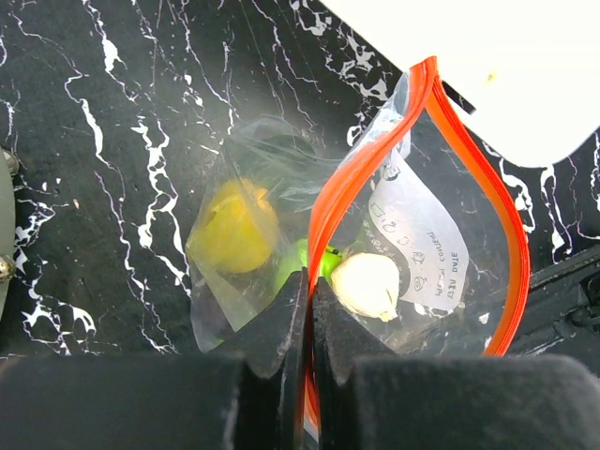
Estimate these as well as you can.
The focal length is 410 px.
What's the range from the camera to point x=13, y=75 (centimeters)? 34.8 cm
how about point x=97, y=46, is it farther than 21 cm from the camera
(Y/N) Y
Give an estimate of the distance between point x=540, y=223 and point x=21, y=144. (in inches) 20.1 in
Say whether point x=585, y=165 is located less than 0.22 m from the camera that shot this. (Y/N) N
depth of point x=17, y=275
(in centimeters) 35.0 cm
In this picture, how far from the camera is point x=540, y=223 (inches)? 17.0 in
